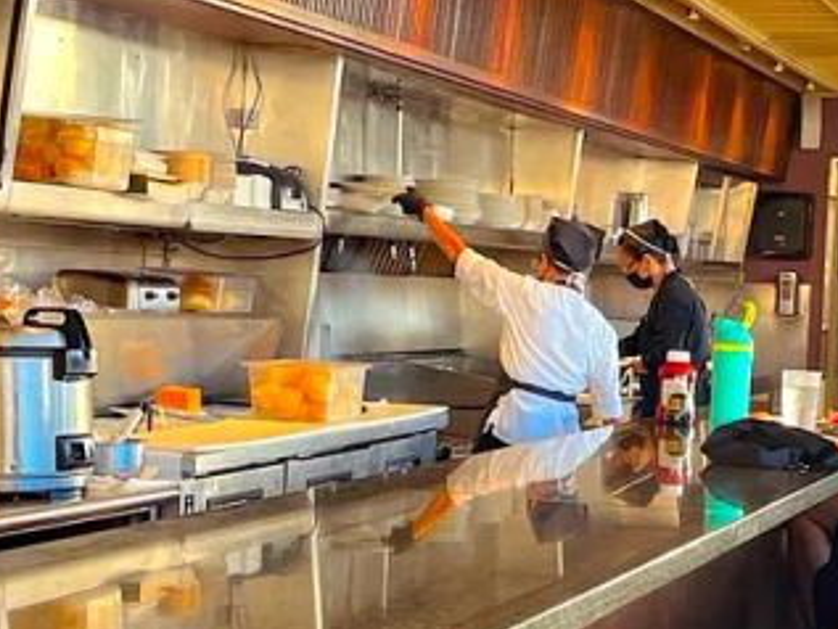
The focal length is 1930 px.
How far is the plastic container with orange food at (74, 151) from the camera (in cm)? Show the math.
Edges: (16, 142), (135, 157)
True size ≈ 34.4 cm
Size in the image = √((135 − 16)² + (157 − 142)²) = 120 px
Distance = focal length × true size / size in the image = 1930 × 34.4 / 120 = 553.3 cm
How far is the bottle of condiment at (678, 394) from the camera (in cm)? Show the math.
Edges: (680, 350), (675, 427)
True size ≈ 23.6 cm
Size in the image = √((680 − 675)² + (427 − 350)²) = 77 px
Distance = focal length × true size / size in the image = 1930 × 23.6 / 77 = 591.5 cm
